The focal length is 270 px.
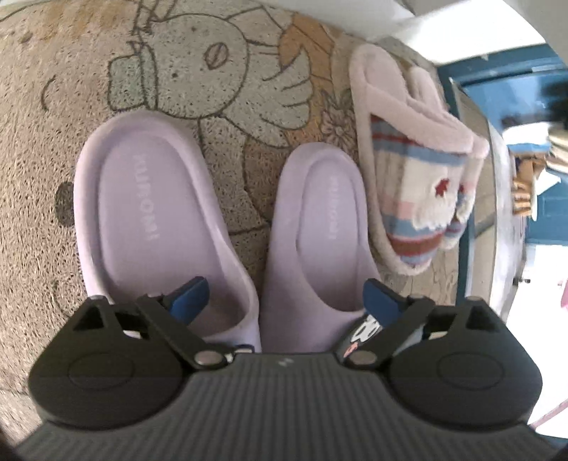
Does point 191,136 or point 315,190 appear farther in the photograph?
point 315,190

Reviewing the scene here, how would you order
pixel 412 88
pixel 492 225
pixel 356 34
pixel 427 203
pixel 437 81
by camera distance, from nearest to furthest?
pixel 427 203, pixel 356 34, pixel 412 88, pixel 437 81, pixel 492 225

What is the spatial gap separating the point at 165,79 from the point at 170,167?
77 millimetres

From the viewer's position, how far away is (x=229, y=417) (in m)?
0.04

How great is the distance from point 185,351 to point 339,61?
31.0 centimetres

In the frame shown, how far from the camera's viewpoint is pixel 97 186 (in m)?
0.14

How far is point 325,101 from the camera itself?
0.25 m

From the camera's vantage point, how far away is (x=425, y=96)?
0.32 m

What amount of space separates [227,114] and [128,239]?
0.399 feet

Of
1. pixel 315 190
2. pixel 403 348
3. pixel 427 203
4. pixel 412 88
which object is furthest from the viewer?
pixel 412 88

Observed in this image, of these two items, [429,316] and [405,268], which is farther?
[405,268]

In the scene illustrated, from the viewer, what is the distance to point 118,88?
149 mm

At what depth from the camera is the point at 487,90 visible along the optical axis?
439 millimetres

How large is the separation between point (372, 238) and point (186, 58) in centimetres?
24.8

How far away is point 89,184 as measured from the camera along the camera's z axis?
0.13m

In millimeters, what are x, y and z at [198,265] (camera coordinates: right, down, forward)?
(-53, 26, 159)

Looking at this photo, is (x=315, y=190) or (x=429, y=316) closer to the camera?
(x=429, y=316)

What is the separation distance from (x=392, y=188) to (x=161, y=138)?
0.21 m

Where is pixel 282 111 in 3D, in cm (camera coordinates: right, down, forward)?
(-0.1, -10.0, 22.5)

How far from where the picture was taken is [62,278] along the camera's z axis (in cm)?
13.3

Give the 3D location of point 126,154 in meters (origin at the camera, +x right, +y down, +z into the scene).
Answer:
(-0.099, -0.043, 0.143)

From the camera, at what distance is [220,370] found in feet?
0.20

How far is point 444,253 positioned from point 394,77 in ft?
1.01
